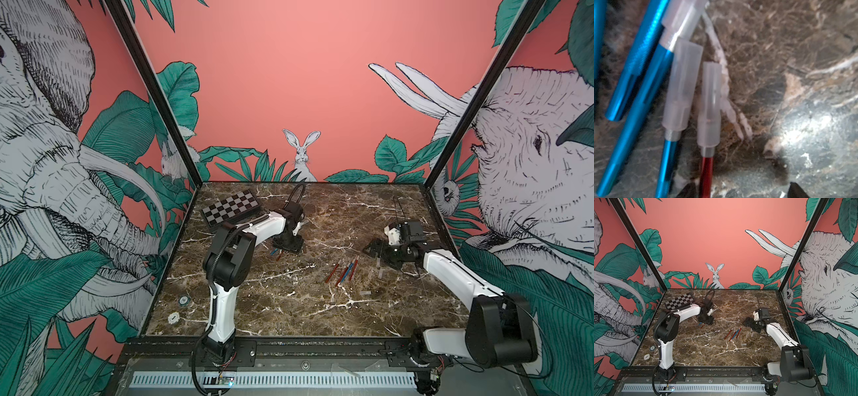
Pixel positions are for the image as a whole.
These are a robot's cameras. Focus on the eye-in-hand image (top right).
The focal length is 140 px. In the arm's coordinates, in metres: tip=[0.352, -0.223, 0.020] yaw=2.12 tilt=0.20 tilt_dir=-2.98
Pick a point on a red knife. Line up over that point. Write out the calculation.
Red knife: pixel (705, 195)
Where the gripper would land: (740, 185)
Offset right in the picture ≈ -0.023 m
Offset up in the picture ≈ 0.000 m
Picture right, in the arm's axes = (cos(yaw), sin(yaw)) = (cos(2.12), sin(2.12)) = (-0.522, 0.853)
Picture up, in the arm's axes = (-sin(yaw), cos(yaw)) = (-0.853, -0.522)
Move = offset right × picture right + offset up × picture up = -0.023 × (-0.522, 0.853) + 0.000 × (-0.853, -0.522) = (0.012, -0.020) m
New position = tip + move = (0.352, -0.223) + (0.012, -0.020) = (0.364, -0.243) m
Distance to move = √(0.012² + (-0.020)²) = 0.023 m
Lined up already (within 0.02 m)? 0.023 ≥ 0.02, so no
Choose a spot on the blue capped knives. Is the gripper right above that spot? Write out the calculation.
Blue capped knives: pixel (638, 118)
Where the gripper would land: (740, 185)
Offset right in the picture ≈ -0.053 m
Offset up in the picture ≈ 0.050 m
Picture right, in the arm's axes = (cos(yaw), sin(yaw)) = (cos(2.12), sin(2.12)) = (-0.522, 0.853)
Picture up, in the arm's axes = (-sin(yaw), cos(yaw)) = (-0.853, -0.522)
Move = offset right × picture right + offset up × picture up = -0.053 × (-0.522, 0.853) + 0.050 × (-0.853, -0.522) = (-0.015, -0.071) m
New position = tip + move = (0.352, -0.223) + (-0.015, -0.071) = (0.337, -0.294) m
Distance to move = √((-0.015)² + (-0.071)²) = 0.073 m
Lined up (within 0.02 m)? 0.073 ≥ 0.02, so no
